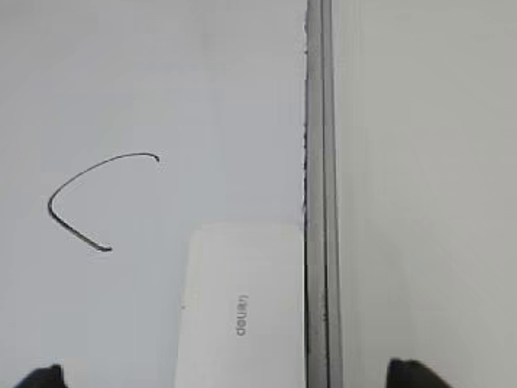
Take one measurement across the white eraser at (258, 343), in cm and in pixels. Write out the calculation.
Actual size ≈ 6.4 cm
Edges: (180, 343), (304, 343)
Apparent size = 304 - 180 = 124 px
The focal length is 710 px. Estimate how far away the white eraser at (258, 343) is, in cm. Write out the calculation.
Depth = focal length * actual size / apparent size = 710 * 6.4 / 124 = 36.6 cm
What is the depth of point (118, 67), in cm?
51.0
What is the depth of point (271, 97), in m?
0.472
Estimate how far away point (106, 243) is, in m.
0.415
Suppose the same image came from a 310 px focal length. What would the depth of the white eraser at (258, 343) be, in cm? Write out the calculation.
Depth = focal length * actual size / apparent size = 310 * 6.4 / 124 = 16.0 cm
